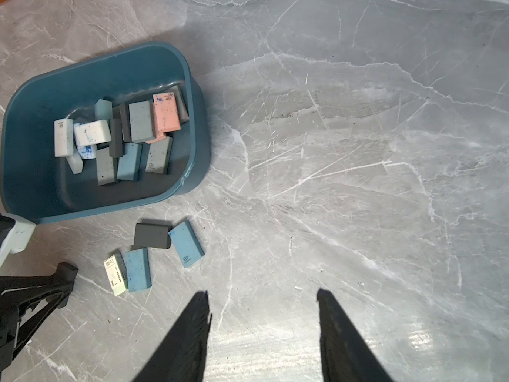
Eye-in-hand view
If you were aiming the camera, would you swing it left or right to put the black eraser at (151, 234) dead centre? left
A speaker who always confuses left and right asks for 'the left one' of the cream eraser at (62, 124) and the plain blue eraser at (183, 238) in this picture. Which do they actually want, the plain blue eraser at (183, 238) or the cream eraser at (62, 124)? the plain blue eraser
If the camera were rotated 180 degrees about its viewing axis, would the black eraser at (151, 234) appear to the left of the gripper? no
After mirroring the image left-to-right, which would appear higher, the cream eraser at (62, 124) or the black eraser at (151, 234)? the cream eraser
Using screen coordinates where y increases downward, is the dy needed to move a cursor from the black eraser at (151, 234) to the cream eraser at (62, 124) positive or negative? negative
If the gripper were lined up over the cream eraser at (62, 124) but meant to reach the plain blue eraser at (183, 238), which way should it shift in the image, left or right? right
